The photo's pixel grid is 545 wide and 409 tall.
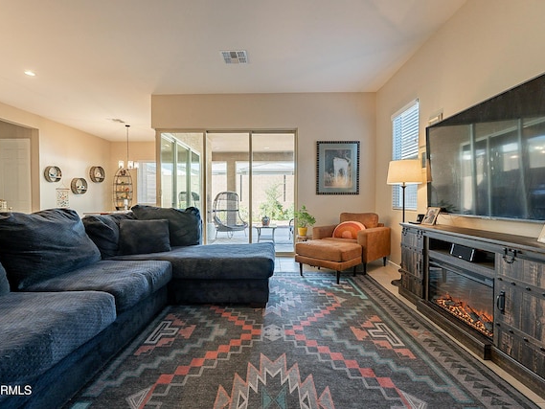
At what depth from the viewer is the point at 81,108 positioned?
5.29 m

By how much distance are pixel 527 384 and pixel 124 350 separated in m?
2.37

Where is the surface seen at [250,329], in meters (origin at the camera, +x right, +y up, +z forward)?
(-0.17, -0.97, 2.11)

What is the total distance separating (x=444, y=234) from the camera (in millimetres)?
2151

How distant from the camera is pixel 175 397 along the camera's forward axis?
53.9 inches

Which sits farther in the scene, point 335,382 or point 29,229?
point 29,229

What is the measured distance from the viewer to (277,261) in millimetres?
4400

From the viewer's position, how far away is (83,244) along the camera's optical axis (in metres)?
2.23

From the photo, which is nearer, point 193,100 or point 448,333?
point 448,333

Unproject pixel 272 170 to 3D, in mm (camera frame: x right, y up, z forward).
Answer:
(-5, 628, 4926)

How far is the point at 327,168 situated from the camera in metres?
4.71

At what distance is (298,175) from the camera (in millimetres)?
4725

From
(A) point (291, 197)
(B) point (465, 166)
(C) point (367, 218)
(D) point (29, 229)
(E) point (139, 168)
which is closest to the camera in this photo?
(D) point (29, 229)

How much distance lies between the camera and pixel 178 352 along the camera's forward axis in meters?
1.76

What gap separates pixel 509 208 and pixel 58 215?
338 centimetres

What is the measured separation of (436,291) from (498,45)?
2039 mm

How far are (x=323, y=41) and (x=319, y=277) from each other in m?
2.85

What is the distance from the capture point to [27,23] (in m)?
2.69

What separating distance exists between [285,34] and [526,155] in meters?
2.44

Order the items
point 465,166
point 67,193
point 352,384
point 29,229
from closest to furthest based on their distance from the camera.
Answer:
point 352,384
point 29,229
point 465,166
point 67,193

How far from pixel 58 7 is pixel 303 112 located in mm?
3347

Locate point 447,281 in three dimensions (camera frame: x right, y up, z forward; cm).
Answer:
(141, -61, 219)
